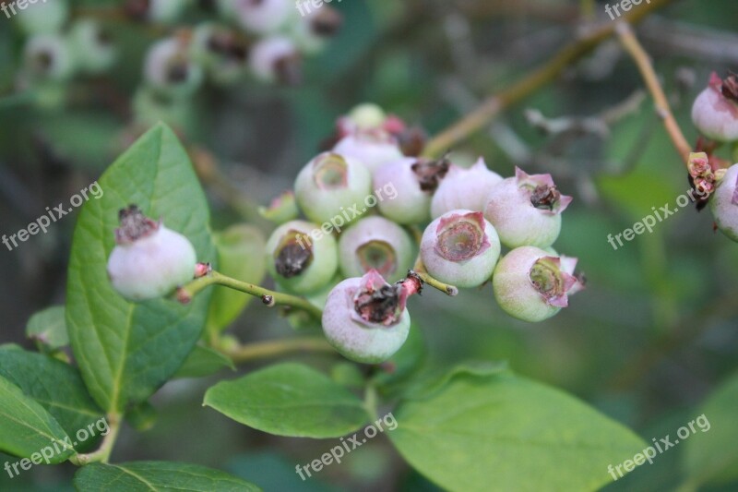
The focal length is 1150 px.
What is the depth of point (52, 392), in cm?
14.4
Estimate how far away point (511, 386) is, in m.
0.159
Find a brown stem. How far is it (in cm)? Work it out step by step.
Location: (654, 89)
Edge pixels: (621, 22), (687, 161)
Size in the image = √((687 − 621)² + (161 − 22)²) = 154 px
True size ≈ 2.2 cm
Distance from the camera = focal length × true size / size in the image = 1150 × 2.2 / 154 = 16.4 cm
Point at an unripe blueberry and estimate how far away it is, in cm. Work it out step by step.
Location: (148, 258)
Edge pixels: (120, 211), (174, 288)
Size in the image = √((174 − 120)² + (288 − 211)²) = 94 px
True size ≈ 1.1 cm
Distance from the camera = focal length × true size / size in the image = 1150 × 1.1 / 94 = 13.5 cm
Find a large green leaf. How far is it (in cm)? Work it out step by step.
Location: (116, 321)
Edge pixels: (113, 410), (160, 125)
Size in the image = √((160 − 113)² + (410 − 125)²) = 289 px
True size ≈ 3.7 cm
Distance from the camera = focal length × true size / size in the image = 1150 × 3.7 / 289 = 14.7 cm
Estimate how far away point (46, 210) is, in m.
0.221
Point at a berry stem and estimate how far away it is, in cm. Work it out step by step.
Location: (245, 288)
Edge pixels: (179, 288), (321, 310)
Size in the image = √((321 − 179)² + (310 − 288)²) = 144 px
True size ≈ 1.7 cm
Distance from the camera = focal length × true size / size in the image = 1150 × 1.7 / 144 = 13.6 cm
